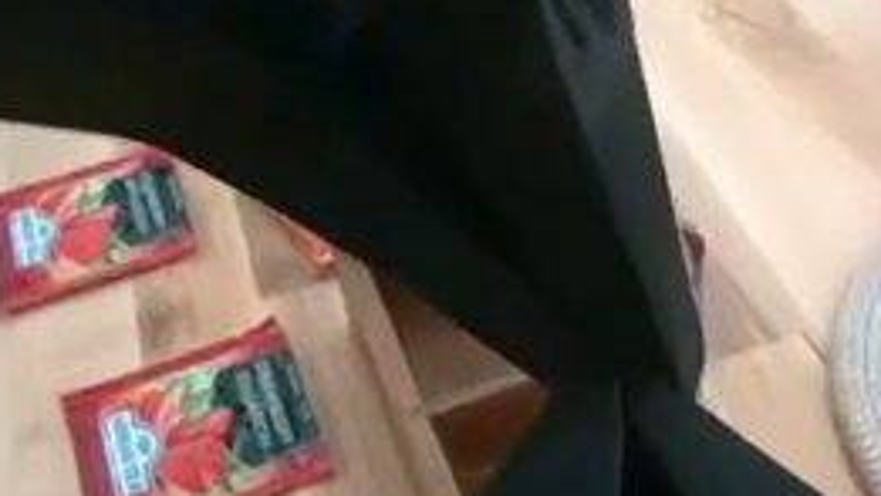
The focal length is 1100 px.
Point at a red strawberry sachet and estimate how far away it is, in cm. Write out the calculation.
Pixel: (194, 433)
Endpoints: (83, 480), (308, 397)
Size in the image = √((308 - 83)² + (480 - 397)²) = 240 px
Physical size ≈ 7.3 cm
Depth = focal length × physical size / size in the image = 1100 × 7.3 / 240 = 33.5 cm
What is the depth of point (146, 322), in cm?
39.1
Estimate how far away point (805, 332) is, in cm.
37.1
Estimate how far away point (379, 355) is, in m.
0.315
